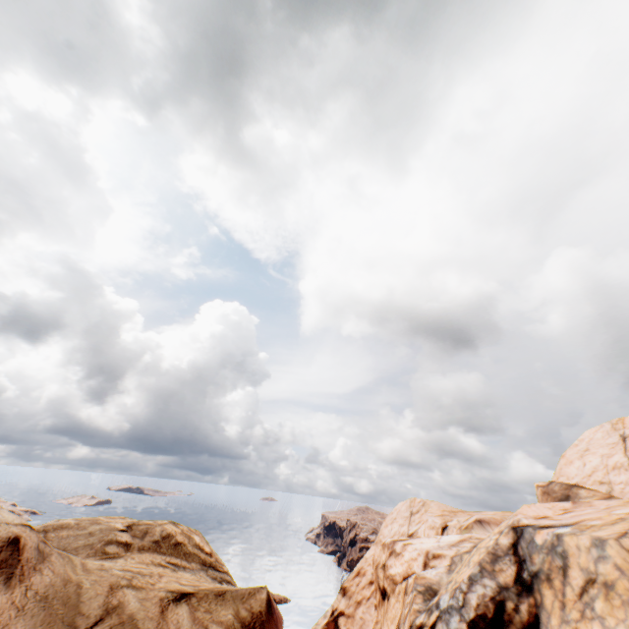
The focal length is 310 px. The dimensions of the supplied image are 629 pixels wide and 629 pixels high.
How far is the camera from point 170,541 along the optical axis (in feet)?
30.3

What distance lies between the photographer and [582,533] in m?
15.1

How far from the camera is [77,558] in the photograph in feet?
22.1

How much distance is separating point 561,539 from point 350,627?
5926 centimetres

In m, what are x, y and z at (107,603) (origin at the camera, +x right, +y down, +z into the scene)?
(-3.64, 5.09, 5.53)

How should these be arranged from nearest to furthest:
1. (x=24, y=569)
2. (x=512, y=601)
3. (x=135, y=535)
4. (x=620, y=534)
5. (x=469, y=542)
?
(x=24, y=569), (x=135, y=535), (x=620, y=534), (x=512, y=601), (x=469, y=542)

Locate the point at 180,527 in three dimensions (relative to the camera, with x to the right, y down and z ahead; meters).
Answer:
(-4.32, 6.85, 10.12)

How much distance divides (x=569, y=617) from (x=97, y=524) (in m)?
19.5

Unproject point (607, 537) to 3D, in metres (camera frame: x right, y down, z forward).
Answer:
(13.10, 9.94, 14.05)

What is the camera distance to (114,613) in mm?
5371

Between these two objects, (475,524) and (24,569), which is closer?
(24,569)

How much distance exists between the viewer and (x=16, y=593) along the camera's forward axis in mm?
5199

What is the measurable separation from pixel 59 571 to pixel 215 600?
302cm

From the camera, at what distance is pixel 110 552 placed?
27.0 feet

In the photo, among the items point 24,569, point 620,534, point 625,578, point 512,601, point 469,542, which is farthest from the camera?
point 469,542

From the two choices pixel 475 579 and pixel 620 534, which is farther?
pixel 475 579

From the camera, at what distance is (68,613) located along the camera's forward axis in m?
5.27

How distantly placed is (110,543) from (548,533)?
1998 cm

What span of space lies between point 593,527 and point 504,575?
5323 mm

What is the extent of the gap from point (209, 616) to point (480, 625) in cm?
1782

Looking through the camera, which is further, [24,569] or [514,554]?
[514,554]

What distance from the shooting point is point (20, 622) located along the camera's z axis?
4.84 metres

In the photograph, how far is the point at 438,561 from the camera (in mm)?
23391
